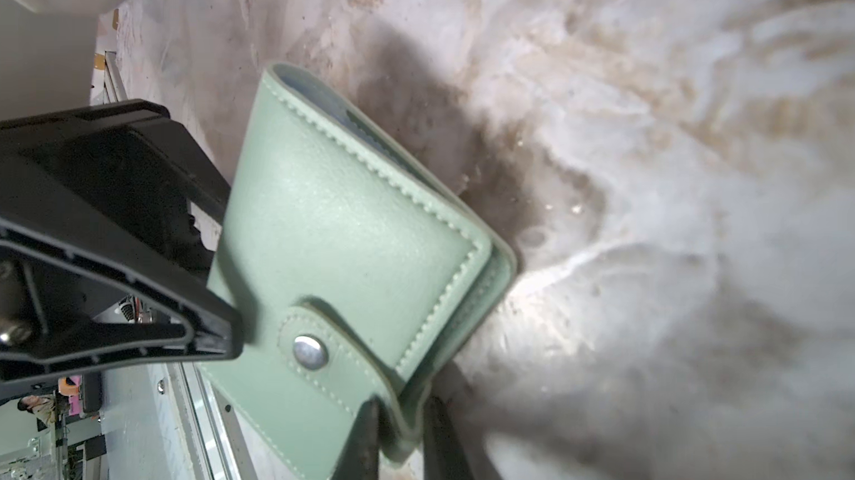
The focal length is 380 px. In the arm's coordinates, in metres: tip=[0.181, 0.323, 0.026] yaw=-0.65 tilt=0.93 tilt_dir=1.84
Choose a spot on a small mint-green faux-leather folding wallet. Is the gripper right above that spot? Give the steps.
Small mint-green faux-leather folding wallet: pixel (339, 233)
Spot straight below the gripper: (397, 418)
Offset right in the picture: about -0.002 m
Offset up in the picture: about 0.044 m
Picture right, in the arm's axes = (cos(yaw), sin(yaw)) = (cos(-0.65), sin(-0.65)) = (0.796, -0.605)
Picture up, in the arm's axes = (-sin(yaw), cos(yaw)) = (0.605, 0.796)
Move = offset right * picture right + offset up * picture up = -0.002 * (0.796, -0.605) + 0.044 * (0.605, 0.796) = (0.025, 0.036) m
New position = tip + move = (0.181, 0.323) + (0.025, 0.036) = (0.206, 0.359) m
Length of the move = sqrt(0.025^2 + 0.036^2) = 0.044 m
Lined up (within 0.02 m)? 0.044 >= 0.02, so no
